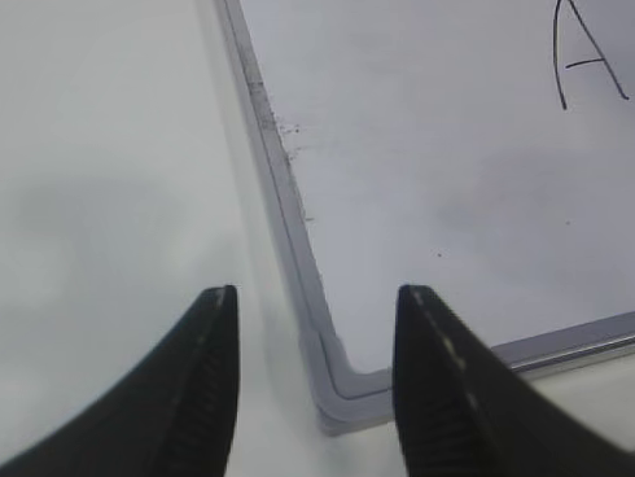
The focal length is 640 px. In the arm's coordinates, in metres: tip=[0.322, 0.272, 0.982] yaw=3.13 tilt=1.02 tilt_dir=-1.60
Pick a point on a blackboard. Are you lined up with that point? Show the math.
Blackboard: at (280, 187)
Going straight down, the gripper lands: below the image
Gap right in the image ≈ -0.015 m
Gap up in the image ≈ 0.173 m
Image right, in the arm's axes = (cos(yaw), sin(yaw)) = (cos(3.13), sin(3.13)) = (-1.000, 0.012)
Image up, in the arm's axes = (-sin(yaw), cos(yaw)) = (-0.012, -1.000)
Move = gap right · image right + gap up · image up = -0.015 · (-1.000, 0.012) + 0.173 · (-0.012, -1.000) = (0.013, -0.173) m
New position = tip + move = (0.322, 0.272) + (0.013, -0.173) = (0.335, 0.099) m
Length of the move = √(0.013² + (-0.173)²) = 0.173 m
Lined up (within 0.02 m)? 0.173 ≥ 0.02, so no
